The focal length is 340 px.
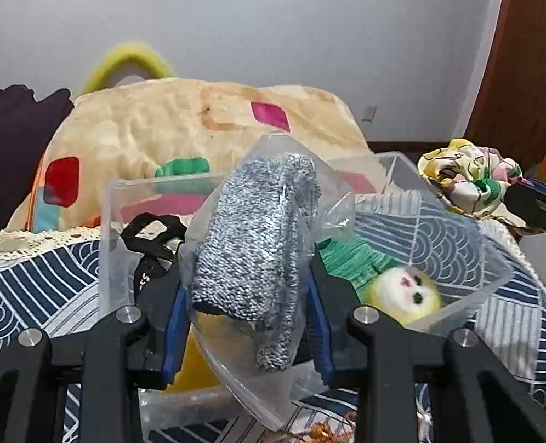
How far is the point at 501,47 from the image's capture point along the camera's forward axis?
159.3cm

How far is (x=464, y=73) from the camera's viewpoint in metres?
1.852

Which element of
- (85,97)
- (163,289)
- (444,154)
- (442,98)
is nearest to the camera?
(163,289)

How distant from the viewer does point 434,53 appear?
66.20 inches

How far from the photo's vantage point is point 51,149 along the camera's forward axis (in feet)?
1.705

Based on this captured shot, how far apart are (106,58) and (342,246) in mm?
1369

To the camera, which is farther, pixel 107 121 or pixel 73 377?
pixel 107 121

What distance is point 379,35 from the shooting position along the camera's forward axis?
1504 millimetres

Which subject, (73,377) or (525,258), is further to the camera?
(525,258)

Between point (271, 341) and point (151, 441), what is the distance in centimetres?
13.5

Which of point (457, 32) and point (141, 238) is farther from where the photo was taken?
point (457, 32)

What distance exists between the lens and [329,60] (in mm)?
1523

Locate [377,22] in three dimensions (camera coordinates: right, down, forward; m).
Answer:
(0.560, -0.993, 1.452)

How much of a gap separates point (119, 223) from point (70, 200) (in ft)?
1.139

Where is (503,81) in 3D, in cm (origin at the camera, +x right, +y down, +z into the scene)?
(151.4, -81.8, 166.1)

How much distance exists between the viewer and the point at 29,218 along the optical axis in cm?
44.2

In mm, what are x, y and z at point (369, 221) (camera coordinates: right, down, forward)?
(97, 2, 332)

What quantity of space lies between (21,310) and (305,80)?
159.8 cm

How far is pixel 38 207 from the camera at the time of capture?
0.464 metres

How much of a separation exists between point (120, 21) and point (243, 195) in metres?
1.408

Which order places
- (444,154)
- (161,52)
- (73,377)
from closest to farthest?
(73,377), (444,154), (161,52)

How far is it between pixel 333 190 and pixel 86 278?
0.213 m

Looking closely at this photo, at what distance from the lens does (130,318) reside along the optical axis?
7.8cm
